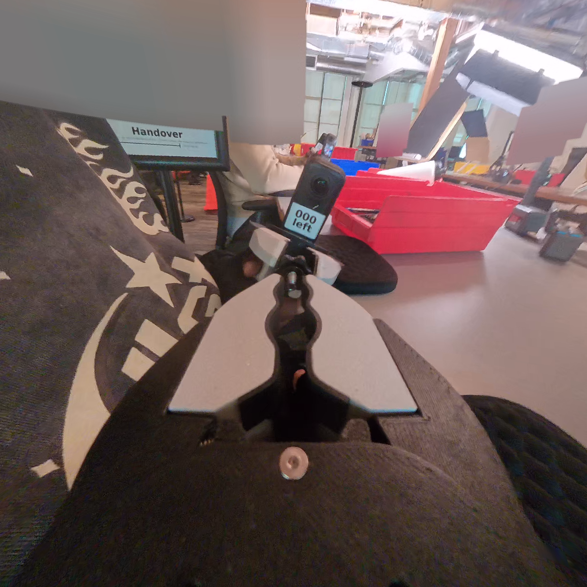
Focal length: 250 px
(1) Is the surface at [180, 271] less than 6 inches away from where the picture was taken?
Solution: nope
(2) Depth reading at the surface at [244, 242]?
Solution: 43.2 inches
(3) How much further from the lens than the surface at [441, 292] is the surface at [540, 3]?
Solution: 121.4 inches
